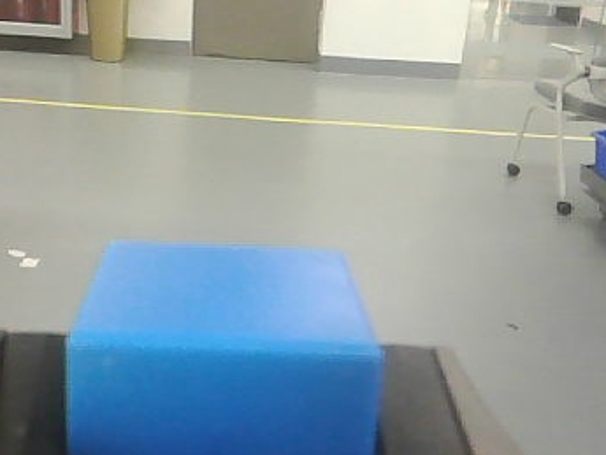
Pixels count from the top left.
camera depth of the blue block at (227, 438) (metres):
0.09
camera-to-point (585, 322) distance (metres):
2.46
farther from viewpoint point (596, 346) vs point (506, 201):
point (506, 201)
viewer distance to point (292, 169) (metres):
3.46
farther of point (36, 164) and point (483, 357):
point (36, 164)
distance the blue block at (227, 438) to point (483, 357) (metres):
2.20
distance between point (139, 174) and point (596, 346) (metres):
1.69
